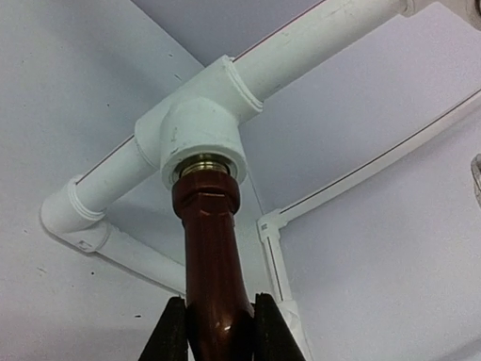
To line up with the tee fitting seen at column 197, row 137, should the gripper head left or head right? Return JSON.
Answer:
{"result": "left"}
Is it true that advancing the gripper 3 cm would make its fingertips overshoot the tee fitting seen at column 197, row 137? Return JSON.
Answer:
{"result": false}
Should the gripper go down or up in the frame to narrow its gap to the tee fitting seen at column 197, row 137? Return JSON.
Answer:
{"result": "up"}
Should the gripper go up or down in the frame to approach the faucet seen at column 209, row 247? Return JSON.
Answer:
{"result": "up"}
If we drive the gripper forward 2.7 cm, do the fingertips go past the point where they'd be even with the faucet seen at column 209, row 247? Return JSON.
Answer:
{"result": true}
